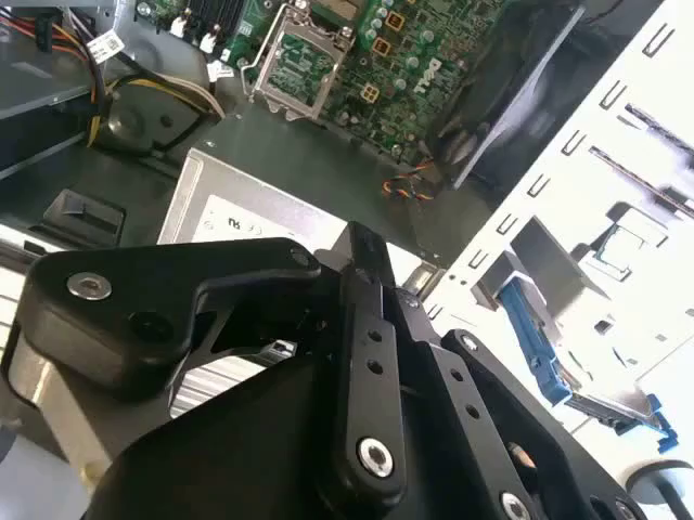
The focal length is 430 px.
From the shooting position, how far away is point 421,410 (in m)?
0.086

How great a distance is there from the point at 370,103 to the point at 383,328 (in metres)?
0.265

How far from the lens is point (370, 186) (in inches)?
11.12

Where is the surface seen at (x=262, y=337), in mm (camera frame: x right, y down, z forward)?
(-21, 19, 106)

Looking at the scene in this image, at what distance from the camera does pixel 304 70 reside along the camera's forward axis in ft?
1.030

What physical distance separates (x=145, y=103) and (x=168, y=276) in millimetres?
310

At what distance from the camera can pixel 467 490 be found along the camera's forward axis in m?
0.066

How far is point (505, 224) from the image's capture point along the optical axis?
0.202 meters

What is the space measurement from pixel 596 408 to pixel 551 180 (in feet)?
0.631

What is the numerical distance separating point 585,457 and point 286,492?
0.063 metres

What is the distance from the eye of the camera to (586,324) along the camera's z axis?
10.57 inches

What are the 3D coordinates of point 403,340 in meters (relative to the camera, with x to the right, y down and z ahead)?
(0.014, 0.020, 0.107)

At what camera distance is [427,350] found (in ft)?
0.319

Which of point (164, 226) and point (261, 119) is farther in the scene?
point (261, 119)

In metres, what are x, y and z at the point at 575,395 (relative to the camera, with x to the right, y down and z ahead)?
(0.154, 0.092, 0.286)

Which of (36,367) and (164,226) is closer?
(36,367)

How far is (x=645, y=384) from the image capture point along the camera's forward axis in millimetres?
498

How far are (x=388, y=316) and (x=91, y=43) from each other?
29.1 cm

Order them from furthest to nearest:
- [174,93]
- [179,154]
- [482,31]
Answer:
[179,154] > [174,93] > [482,31]

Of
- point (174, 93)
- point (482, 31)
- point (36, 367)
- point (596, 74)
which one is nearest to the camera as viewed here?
point (36, 367)

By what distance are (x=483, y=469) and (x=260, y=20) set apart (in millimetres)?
316

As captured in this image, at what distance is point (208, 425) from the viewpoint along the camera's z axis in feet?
0.207

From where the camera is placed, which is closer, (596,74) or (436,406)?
(436,406)
